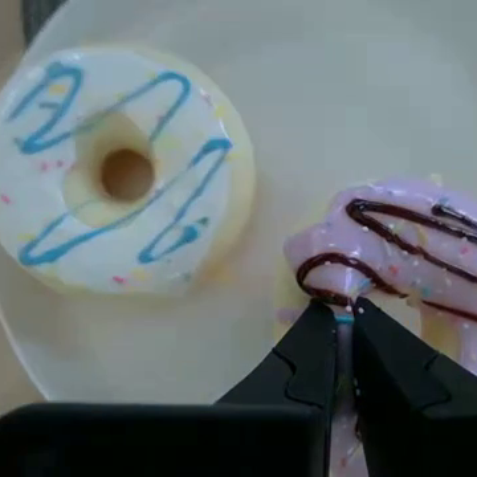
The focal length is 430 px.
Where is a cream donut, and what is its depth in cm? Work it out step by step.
Position in the image: (118, 174)
Edges: (114, 293), (119, 47)
Apparent size = sqrt((119 - 114)^2 + (293 - 47)^2) = 246 px
Actual size: about 7.3 cm
Depth = focal length * actual size / apparent size = 430 * 7.3 / 246 = 12.8 cm
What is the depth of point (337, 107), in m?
0.15
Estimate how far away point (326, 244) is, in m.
0.11
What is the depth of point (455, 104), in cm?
15.2
